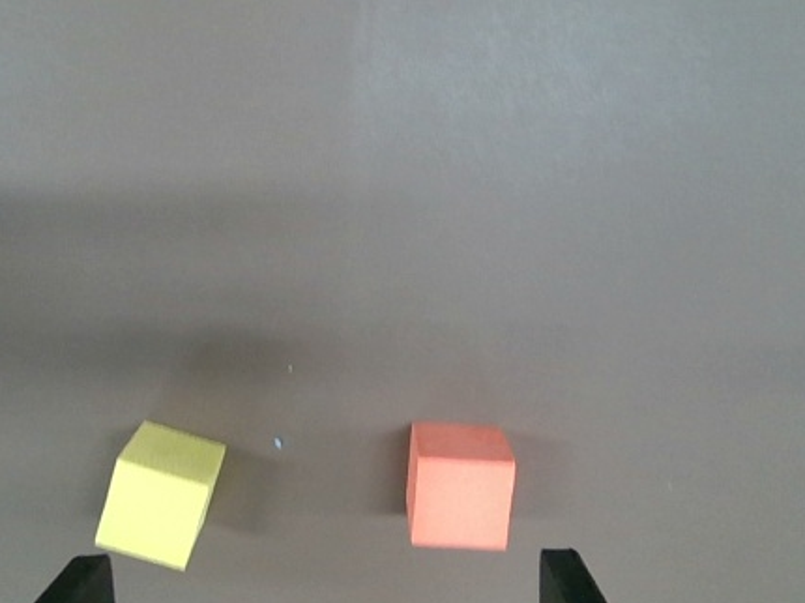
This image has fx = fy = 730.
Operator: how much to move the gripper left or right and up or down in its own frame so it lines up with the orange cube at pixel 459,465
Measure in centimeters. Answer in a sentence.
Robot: It's 6.6 centimeters to the right and 7.5 centimeters down in the gripper's frame.
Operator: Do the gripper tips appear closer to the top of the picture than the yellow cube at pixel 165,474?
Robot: No.
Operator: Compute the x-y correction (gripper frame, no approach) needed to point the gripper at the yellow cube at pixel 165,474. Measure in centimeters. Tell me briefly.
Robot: It's 11.7 centimeters to the left and 8.1 centimeters down.
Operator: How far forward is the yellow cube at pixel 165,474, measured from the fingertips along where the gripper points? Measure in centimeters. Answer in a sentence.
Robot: The gripper's remaining advance to be level with the yellow cube at pixel 165,474 is 27.9 centimeters.
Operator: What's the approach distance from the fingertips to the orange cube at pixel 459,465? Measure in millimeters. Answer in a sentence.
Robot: The forward offset of the orange cube at pixel 459,465 from the gripper's fingertips along the tool axis is 278 millimeters.
